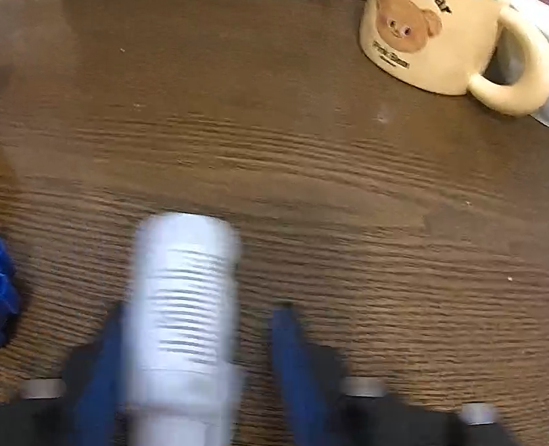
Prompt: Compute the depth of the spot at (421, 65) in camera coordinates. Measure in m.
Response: 0.228 meters

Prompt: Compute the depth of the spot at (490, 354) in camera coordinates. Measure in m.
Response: 0.137 meters

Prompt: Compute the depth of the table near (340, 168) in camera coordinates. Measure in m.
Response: 0.185 meters

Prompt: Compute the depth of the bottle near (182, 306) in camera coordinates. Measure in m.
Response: 0.100 meters

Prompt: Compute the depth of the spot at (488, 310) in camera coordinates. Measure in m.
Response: 0.149 meters

